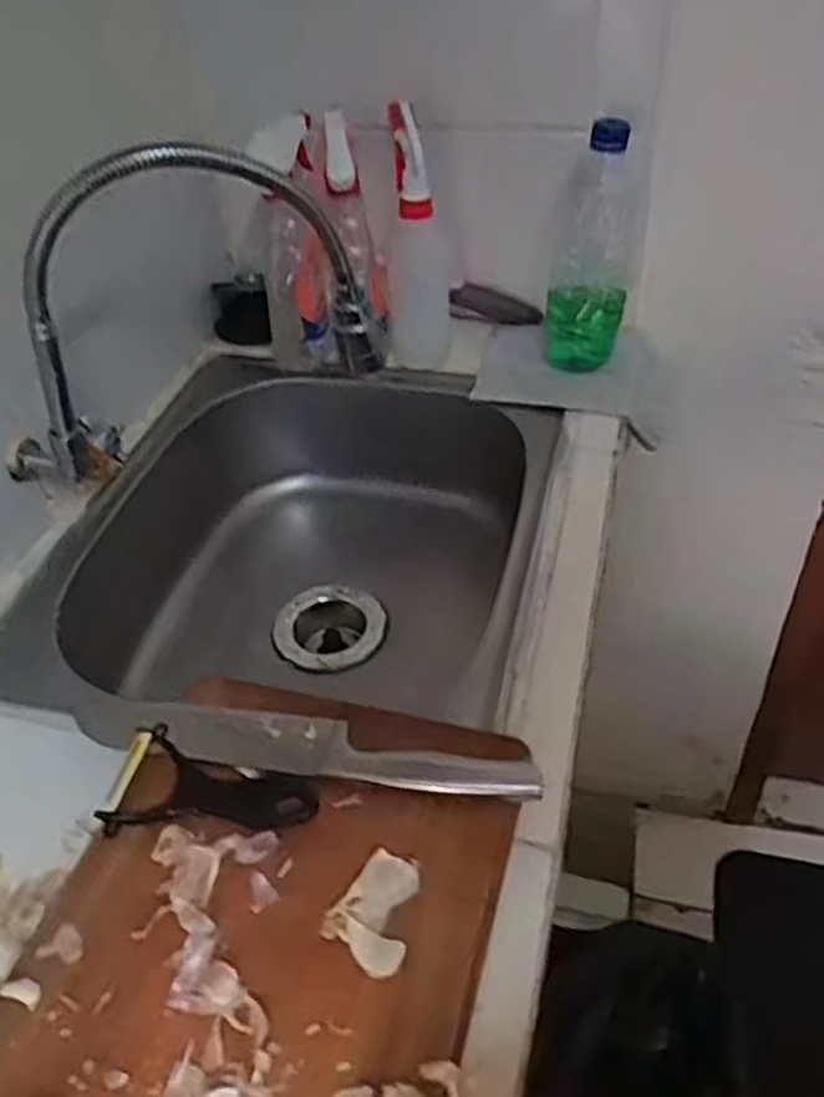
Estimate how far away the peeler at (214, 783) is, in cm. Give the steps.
Edges: (94, 813), (319, 806)
Physical size ≈ 12.9 cm
Apparent size = √((319 − 94)² + (813 − 806)²) = 225 px
Focal length ≈ 880 px
Distance from the camera = focal length × physical size ÷ apparent size = 880 × 12.9 ÷ 225 = 50.5 cm
